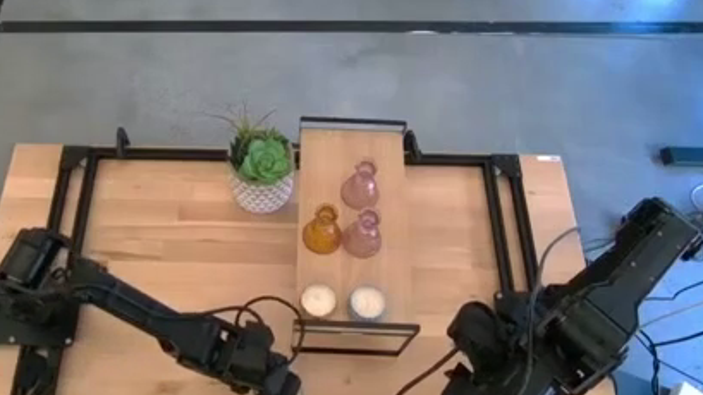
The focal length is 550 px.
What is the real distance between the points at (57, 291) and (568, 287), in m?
0.75
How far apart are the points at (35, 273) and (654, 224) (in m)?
0.75
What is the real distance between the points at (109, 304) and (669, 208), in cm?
72.5
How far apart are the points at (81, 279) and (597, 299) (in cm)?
58.5
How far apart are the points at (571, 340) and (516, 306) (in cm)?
18.0
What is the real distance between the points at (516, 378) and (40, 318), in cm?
72.2
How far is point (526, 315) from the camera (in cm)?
74.2
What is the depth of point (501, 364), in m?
0.68
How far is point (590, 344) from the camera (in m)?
0.55
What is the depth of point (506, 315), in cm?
73.8
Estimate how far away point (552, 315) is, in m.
0.58
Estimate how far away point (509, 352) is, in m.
0.66
